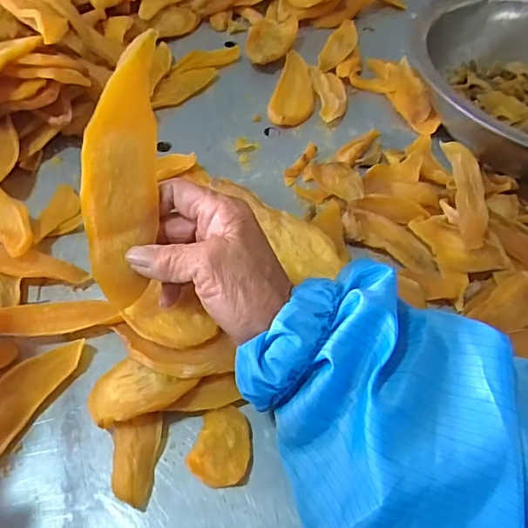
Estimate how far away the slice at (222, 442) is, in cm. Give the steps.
Opposite edges: (223, 407), (223, 488)
Real size ≈ 4.8 cm
Size in pixels = 488 - 407 = 81 px
Focal length ≈ 500 px
Distance = focal length × real size / size in pixels = 500 × 4.8 / 81 = 29.6 cm
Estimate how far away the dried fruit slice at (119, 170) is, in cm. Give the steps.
Opposite edges: (124, 49), (124, 309)
Real size ≈ 14.9 cm
Size in pixels = 309 - 49 = 260 px
Distance = focal length × real size / size in pixels = 500 × 14.9 / 260 = 28.7 cm
